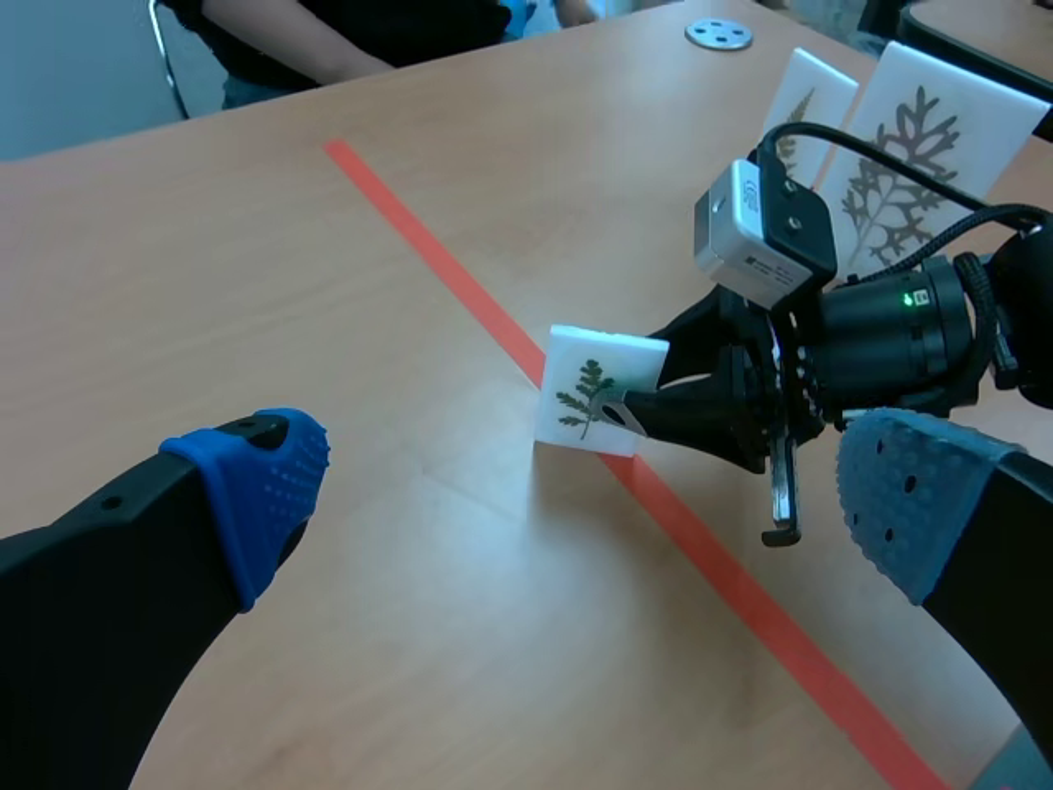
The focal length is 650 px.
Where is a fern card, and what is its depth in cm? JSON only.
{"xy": [956, 124], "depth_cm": 37.2}
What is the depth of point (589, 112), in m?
0.601
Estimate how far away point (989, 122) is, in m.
0.362
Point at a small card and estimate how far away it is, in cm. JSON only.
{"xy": [589, 362], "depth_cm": 30.9}
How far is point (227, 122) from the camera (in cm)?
55.5
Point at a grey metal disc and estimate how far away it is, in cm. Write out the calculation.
Location: (714, 33)
Opposite edges: (685, 30), (752, 38)
Size in pixels = √((752 - 685)² + (38 - 30)²) = 67 px
Actual size ≈ 7.6 cm
Depth = focal length × actual size / size in pixels = 650 × 7.6 / 67 = 73.7 cm
